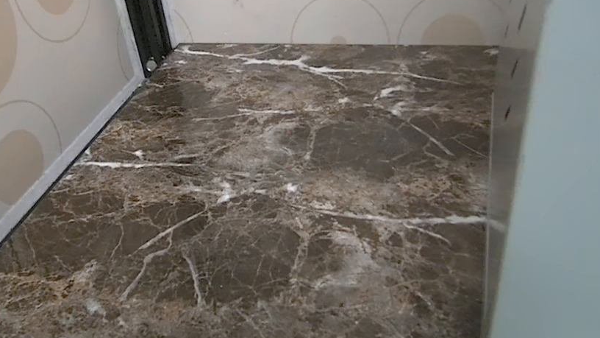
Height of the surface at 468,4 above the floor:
2 cm.
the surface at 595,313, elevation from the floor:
7 cm.
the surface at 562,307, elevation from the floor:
7 cm.
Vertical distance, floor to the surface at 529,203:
10 cm.
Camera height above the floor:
21 cm.
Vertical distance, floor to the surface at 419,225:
0 cm.
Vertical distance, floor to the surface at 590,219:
10 cm.
